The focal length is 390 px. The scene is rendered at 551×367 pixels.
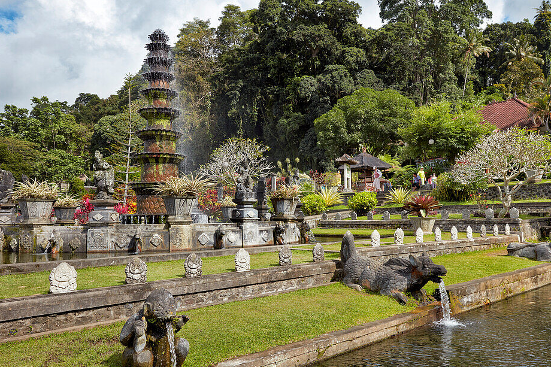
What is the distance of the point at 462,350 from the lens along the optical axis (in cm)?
553

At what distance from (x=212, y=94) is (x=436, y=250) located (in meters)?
49.4

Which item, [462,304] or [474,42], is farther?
[474,42]

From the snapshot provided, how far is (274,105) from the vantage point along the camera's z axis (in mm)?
49123

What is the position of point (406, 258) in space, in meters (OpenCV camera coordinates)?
(2.76, 1.57, 7.98)

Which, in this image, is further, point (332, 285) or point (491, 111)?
point (491, 111)

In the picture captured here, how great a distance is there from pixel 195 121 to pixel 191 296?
50.1 meters

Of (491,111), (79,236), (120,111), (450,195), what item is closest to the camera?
(79,236)

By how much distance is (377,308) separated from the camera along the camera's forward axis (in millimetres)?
6643

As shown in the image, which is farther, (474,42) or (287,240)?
(474,42)

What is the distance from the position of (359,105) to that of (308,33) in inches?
462

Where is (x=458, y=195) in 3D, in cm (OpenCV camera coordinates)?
(1278, 84, 2648)

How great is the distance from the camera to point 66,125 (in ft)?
143

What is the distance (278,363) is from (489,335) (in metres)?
3.90

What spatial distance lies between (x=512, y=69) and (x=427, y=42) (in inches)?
450

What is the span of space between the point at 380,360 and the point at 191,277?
3.01 metres

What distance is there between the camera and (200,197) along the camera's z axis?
21313 millimetres

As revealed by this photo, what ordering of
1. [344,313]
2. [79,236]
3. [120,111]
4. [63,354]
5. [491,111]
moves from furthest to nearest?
1. [120,111]
2. [491,111]
3. [79,236]
4. [344,313]
5. [63,354]

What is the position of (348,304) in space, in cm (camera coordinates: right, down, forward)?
(130, 214, 674)

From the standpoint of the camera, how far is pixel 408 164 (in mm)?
40505

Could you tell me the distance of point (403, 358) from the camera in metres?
5.22

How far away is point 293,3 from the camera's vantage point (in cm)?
4772

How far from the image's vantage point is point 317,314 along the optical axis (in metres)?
6.08
